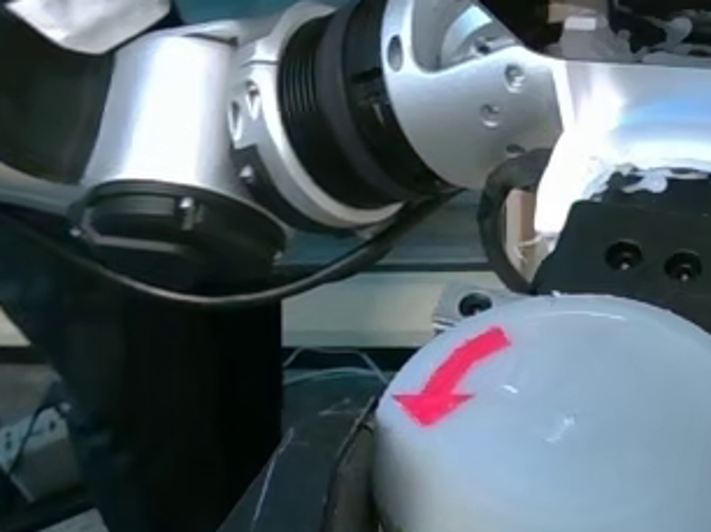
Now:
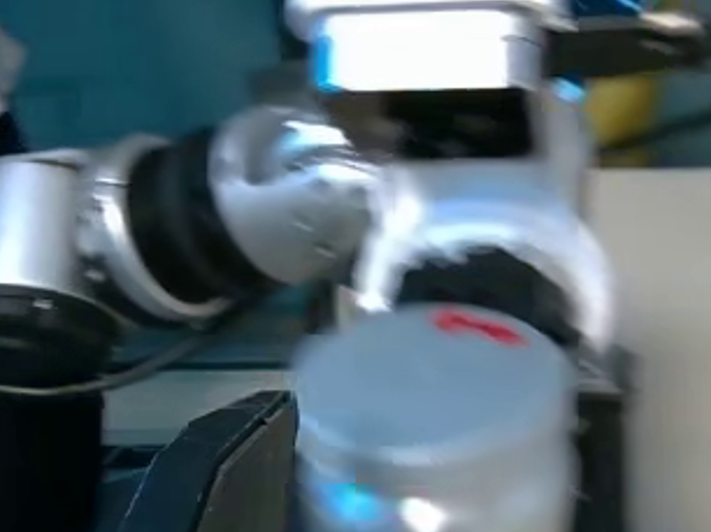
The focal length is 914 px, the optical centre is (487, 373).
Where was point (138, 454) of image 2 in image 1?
[322, 355]
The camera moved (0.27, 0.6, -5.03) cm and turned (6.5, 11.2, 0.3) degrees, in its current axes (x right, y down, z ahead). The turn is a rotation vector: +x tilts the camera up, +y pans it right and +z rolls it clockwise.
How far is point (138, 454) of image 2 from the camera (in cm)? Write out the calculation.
Match in image 1: (322, 355)
Lens distortion: small
With the camera's turn undone = (322, 355) rotated by (-6.5, -11.2, -0.3) degrees = (127, 463)
Parallax in x = 127 - 138 = -11 px
Pixels from centre = 127 - 487 = -360 px
Depth = (focal length · move right - pixels from centre · move ahead) / parallax = (914 · 0.27 - (-360) · (-5.03)) / (-11) = (246.78 - 1810.8) / (-11) = -1564.02 / (-11) = 142.2 cm
